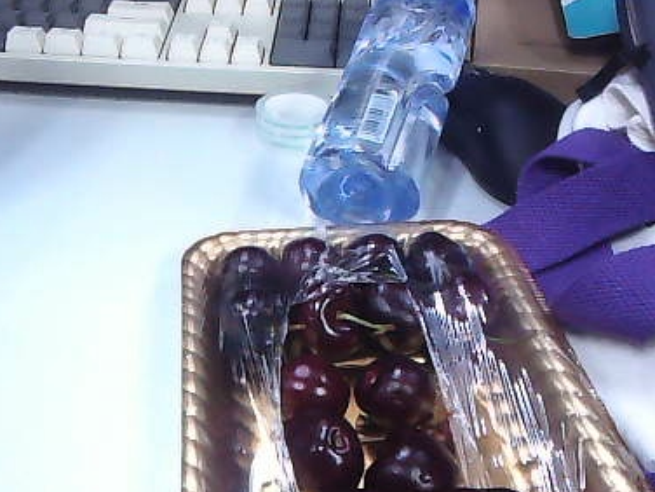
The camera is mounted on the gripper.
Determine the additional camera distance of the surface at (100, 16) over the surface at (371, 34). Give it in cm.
8.8
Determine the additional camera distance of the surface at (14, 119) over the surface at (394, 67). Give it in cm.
8.5
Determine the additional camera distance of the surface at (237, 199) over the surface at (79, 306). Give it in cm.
7.3
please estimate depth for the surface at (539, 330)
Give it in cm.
29.5
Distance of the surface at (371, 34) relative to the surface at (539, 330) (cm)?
18.3
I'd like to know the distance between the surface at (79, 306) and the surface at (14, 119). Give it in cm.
18.7
